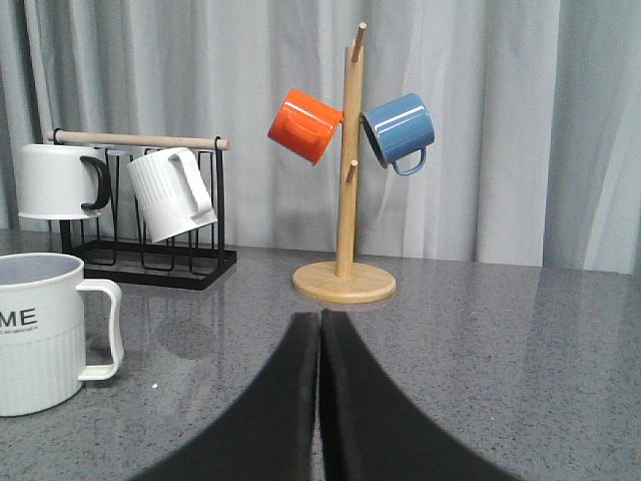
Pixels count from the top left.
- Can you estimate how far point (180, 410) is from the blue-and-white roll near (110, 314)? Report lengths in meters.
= no blue-and-white roll in this image
- what depth is the cup near (45, 332) at
Report lengths in meters.
= 0.337
- Point (420, 407) — depth? Report lengths in meters.
= 0.376
- What's the depth of point (44, 128) in this frame? Report lengths in meters.
= 0.838
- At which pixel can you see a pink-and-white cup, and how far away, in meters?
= not found
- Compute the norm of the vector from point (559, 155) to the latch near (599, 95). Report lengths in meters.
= not in view
